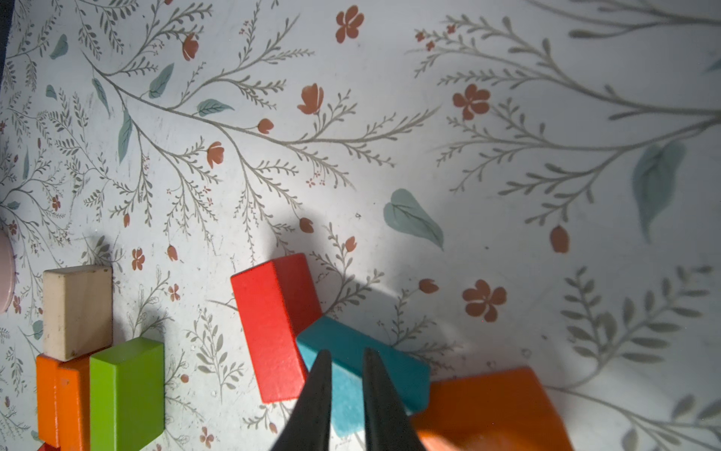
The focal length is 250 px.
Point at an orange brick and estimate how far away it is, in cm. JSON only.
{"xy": [73, 371], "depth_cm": 17.3}
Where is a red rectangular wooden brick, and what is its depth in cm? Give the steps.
Position in the image: (276, 298)
Edges: (246, 338), (315, 320)
Size in the image = √((315 − 246)² + (338 − 320)²) = 71 px
Real size ≈ 3.3 cm
Distance = focal length × real size ÷ size in the image = 250 × 3.3 ÷ 71 = 11.6 cm
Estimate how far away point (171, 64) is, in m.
0.179
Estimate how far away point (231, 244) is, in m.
0.160
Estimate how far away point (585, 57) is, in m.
0.096
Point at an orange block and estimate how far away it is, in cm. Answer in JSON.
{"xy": [494, 412], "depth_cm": 8.7}
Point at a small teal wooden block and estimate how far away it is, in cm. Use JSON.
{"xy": [329, 335], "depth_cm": 11.7}
